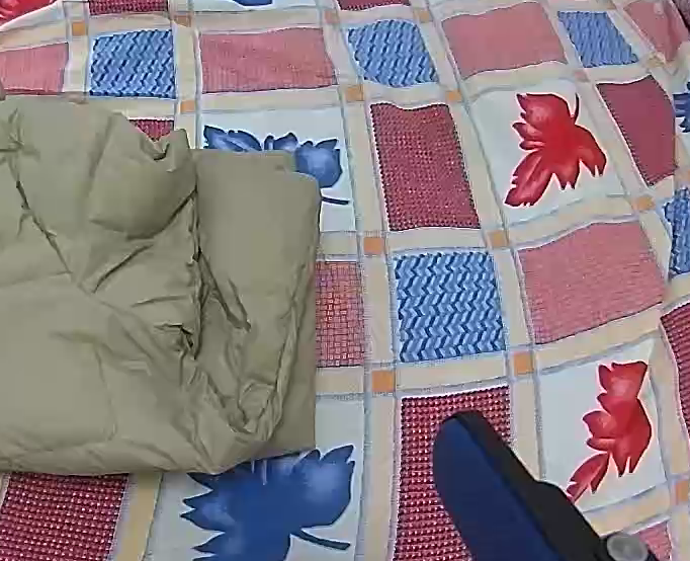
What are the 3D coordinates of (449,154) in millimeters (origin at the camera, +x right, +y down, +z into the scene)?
(111, -126, 633)

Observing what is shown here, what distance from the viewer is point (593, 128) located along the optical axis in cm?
64.4

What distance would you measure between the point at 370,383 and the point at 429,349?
0.059 meters

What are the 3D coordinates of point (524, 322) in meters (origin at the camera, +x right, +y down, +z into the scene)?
(0.162, 0.038, 0.545)

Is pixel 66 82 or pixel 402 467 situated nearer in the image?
pixel 402 467

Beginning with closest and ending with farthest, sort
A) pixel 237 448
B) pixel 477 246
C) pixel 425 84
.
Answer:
1. pixel 237 448
2. pixel 477 246
3. pixel 425 84

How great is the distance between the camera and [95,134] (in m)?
0.423

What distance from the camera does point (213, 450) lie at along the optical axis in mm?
368

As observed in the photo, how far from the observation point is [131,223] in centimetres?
41.8

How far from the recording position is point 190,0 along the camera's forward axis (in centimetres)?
66.5

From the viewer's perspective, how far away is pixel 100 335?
1.271 feet

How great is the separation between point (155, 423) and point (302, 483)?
140mm

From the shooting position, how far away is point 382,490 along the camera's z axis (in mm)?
464

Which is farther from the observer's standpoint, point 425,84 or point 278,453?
point 425,84

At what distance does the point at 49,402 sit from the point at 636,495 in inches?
18.40

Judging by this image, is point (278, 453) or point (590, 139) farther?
point (590, 139)

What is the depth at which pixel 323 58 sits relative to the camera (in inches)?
26.52

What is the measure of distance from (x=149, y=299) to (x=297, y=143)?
279mm

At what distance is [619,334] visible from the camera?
1.736ft

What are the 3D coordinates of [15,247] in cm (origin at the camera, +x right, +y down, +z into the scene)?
(-23.5, -2.3, 40.7)

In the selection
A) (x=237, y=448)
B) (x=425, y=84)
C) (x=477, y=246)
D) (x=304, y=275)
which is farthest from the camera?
(x=425, y=84)

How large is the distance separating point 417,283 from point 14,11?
0.582 m

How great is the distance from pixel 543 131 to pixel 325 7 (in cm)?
29.6
